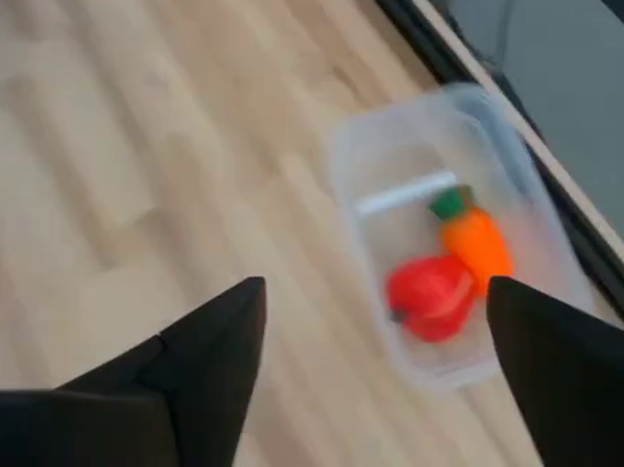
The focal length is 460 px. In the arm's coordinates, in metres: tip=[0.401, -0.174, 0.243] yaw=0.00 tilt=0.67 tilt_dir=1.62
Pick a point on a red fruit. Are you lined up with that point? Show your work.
Red fruit: pixel (431, 284)
Where the gripper would land if it went straight down: (367, 341)
Gap right in the picture ≈ 0.042 m
Gap up in the picture ≈ 0.035 m
Picture right, in the arm's axes = (cos(yaw), sin(yaw)) = (cos(0.00), sin(0.00)) = (1.000, 0.000)
Picture up, in the arm's axes = (-sin(yaw), cos(yaw)) = (0.000, 1.000)
Move = gap right × picture right + gap up × picture up = 0.042 × (1.000, 0.000) + 0.035 × (0.000, 1.000) = (0.042, 0.035) m
Goal = tip + move = (0.401, -0.174) + (0.042, 0.035) = (0.443, -0.139) m
Distance to move = √(0.042² + 0.035²) = 0.055 m
Lined up (within 0.02 m)? 0.055 ≥ 0.02, so no
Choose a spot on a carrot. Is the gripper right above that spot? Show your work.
Carrot: pixel (472, 236)
Where the gripper would land if it went straight down: (367, 341)
Gap right in the picture ≈ 0.073 m
Gap up in the picture ≈ 0.070 m
Picture right, in the arm's axes = (cos(yaw), sin(yaw)) = (cos(0.00), sin(0.00)) = (1.000, 0.000)
Picture up, in the arm's axes = (-sin(yaw), cos(yaw)) = (0.000, 1.000)
Move = gap right × picture right + gap up × picture up = 0.073 × (1.000, 0.000) + 0.070 × (0.000, 1.000) = (0.073, 0.070) m
Goal = tip + move = (0.401, -0.174) + (0.073, 0.070) = (0.474, -0.104) m
Distance to move = √(0.073² + 0.070²) = 0.101 m
Lined up (within 0.02 m)? 0.101 ≥ 0.02, so no
